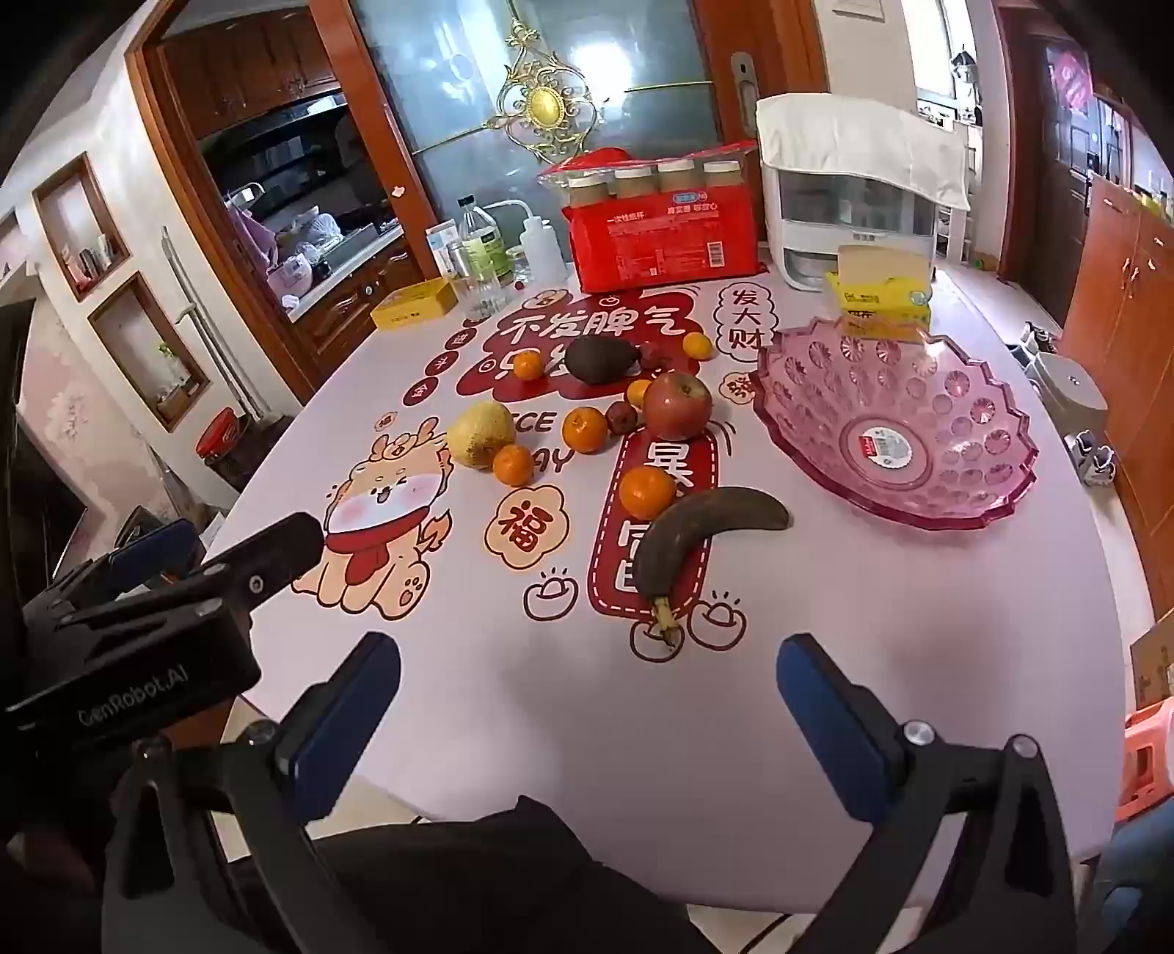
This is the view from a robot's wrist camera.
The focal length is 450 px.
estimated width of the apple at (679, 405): 6.3 cm
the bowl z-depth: 36.0 cm
